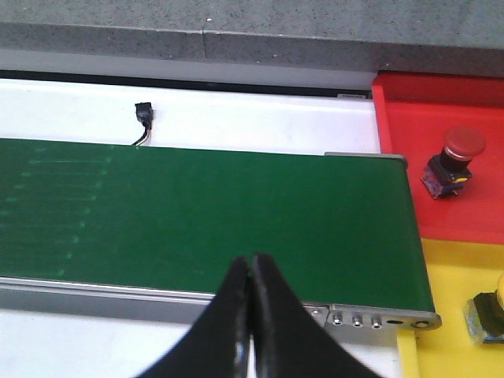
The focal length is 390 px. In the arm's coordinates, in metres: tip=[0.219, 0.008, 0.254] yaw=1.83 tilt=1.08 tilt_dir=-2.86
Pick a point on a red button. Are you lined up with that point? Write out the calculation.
Red button: pixel (465, 141)
Going straight down, the gripper lands: below the image
Gap right in the image ~ 0.194 m
Gap up in the image ~ 0.222 m
Image right, in the arm's axes = (cos(yaw), sin(yaw)) = (cos(1.83), sin(1.83)) = (-0.256, 0.967)
Image up, in the arm's axes = (-sin(yaw), cos(yaw)) = (-0.967, -0.256)
Move = gap right * image right + gap up * image up = 0.194 * (-0.256, 0.967) + 0.222 * (-0.967, -0.256) = (-0.264, 0.131) m
Target = tip + move = (0.219, 0.008) + (-0.264, 0.131) = (-0.045, 0.139) m
Length of the move = sqrt((-0.264)**2 + 0.131**2) = 0.295 m
Lined up (within 0.02 m)? 0.295 >= 0.02, so no
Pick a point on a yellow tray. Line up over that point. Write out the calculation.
Yellow tray: pixel (465, 269)
Going straight down, the gripper lands: below the image
Gap right in the image ~ 0.188 m
Gap up in the image ~ 0.129 m
Image right, in the arm's axes = (cos(yaw), sin(yaw)) = (cos(1.83), sin(1.83)) = (-0.256, 0.967)
Image up, in the arm's axes = (-sin(yaw), cos(yaw)) = (-0.967, -0.256)
Move = gap right * image right + gap up * image up = 0.188 * (-0.256, 0.967) + 0.129 * (-0.967, -0.256) = (-0.173, 0.149) m
Target = tip + move = (0.219, 0.008) + (-0.173, 0.149) = (0.046, 0.157) m
Length of the move = sqrt((-0.173)**2 + 0.149**2) = 0.228 m
Already lined up (within 0.02 m)? 0.228 >= 0.02, so no
